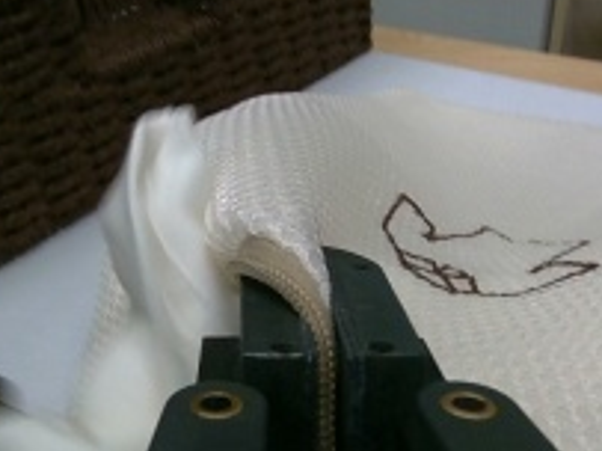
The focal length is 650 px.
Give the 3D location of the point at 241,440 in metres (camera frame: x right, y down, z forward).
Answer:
(-0.006, 0.022, 0.064)

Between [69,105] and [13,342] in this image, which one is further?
[69,105]

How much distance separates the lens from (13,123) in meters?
0.286

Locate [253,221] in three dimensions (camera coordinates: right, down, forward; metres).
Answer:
(-0.009, -0.001, 0.122)

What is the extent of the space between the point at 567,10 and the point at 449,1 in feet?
0.815

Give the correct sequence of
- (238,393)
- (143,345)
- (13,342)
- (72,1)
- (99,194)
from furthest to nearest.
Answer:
(99,194), (72,1), (13,342), (143,345), (238,393)

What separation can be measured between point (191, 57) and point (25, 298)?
0.155m

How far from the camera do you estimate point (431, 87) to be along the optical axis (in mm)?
417

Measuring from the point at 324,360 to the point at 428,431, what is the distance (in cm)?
2.2

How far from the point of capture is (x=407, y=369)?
0.079m

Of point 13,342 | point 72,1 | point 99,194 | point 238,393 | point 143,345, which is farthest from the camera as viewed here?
point 99,194

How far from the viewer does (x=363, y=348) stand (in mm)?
79

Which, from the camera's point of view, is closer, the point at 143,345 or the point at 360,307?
the point at 360,307

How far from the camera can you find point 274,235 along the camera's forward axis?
0.111m

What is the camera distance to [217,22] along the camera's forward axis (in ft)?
1.172

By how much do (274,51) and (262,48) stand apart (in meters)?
0.010

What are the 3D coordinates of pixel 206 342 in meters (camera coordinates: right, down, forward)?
(-0.014, 0.017, 0.093)

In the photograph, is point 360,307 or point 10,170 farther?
point 10,170

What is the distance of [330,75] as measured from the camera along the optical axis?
446 mm

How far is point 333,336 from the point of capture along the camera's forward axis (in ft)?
0.288

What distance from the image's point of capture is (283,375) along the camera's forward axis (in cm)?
8.0

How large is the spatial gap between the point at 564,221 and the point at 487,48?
24.4 centimetres

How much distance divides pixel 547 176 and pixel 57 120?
0.223m
